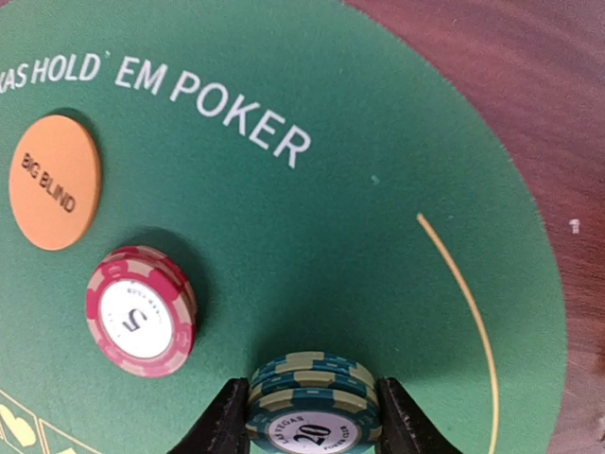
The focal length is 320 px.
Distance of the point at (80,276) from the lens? ~9.6 centimeters
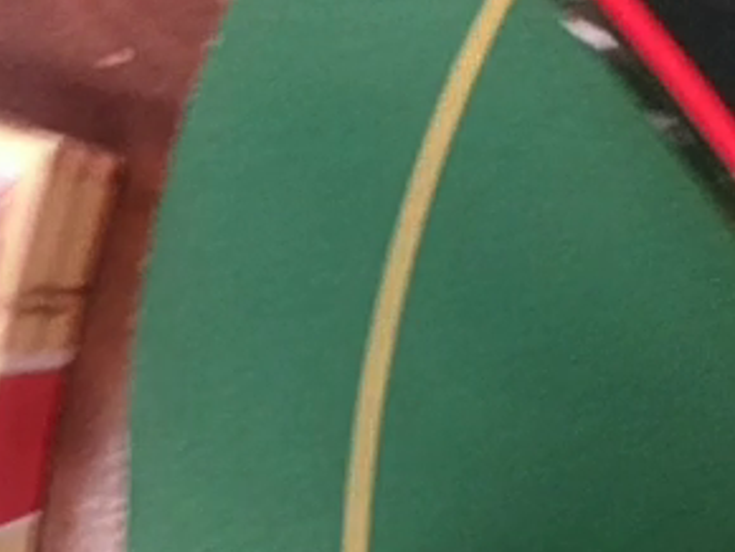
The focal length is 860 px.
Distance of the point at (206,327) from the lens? ~11.8 centimeters
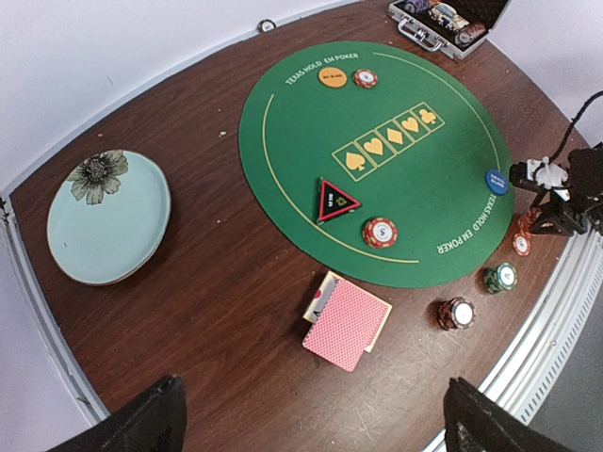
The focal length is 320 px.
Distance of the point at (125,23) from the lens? ~36.1 centimeters
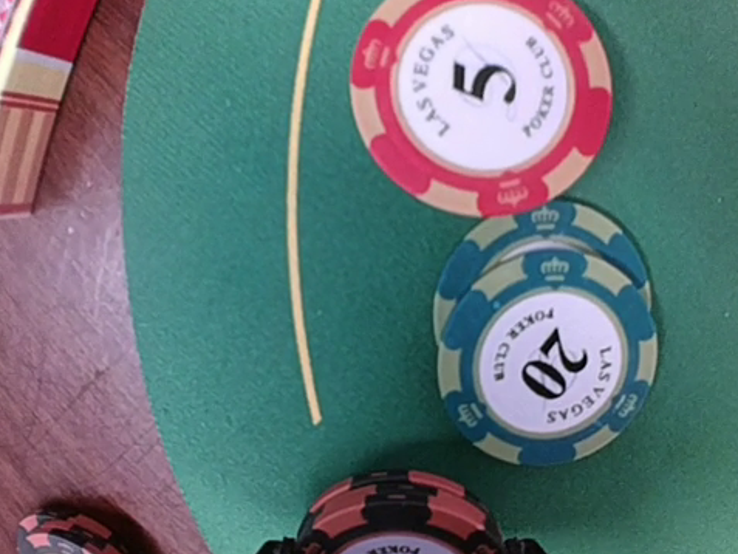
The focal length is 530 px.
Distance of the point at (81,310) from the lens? ~10.4 centimeters
